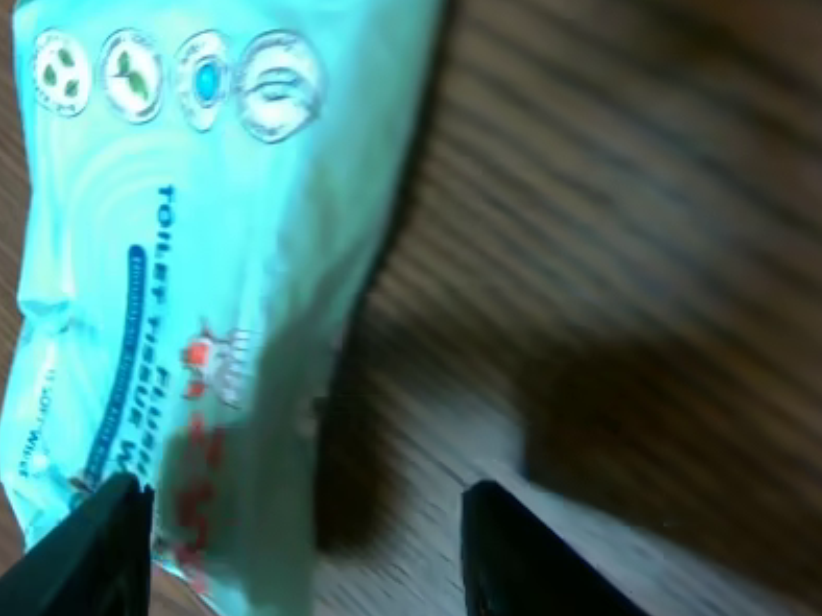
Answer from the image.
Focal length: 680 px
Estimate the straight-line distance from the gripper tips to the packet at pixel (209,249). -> 40 mm
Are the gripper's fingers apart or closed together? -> Apart
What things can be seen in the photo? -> A packet of wipes, a wooden surface, and two black gripper fingers
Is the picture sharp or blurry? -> Rather blurry
